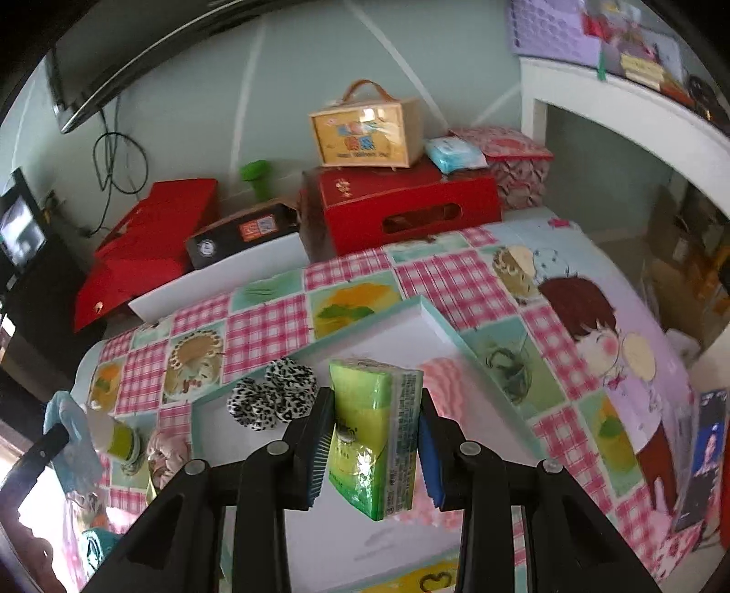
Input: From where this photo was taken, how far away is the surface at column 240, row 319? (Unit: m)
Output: approx. 0.369 metres
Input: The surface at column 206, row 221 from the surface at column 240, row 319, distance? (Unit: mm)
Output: approx. 292 millimetres
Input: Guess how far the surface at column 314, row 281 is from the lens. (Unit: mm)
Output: approx. 386 millimetres
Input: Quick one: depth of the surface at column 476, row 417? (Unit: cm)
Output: approx. 23.7 centimetres
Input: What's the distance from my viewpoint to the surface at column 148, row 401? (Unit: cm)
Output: approx. 31.2 centimetres
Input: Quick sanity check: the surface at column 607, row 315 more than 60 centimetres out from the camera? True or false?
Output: false
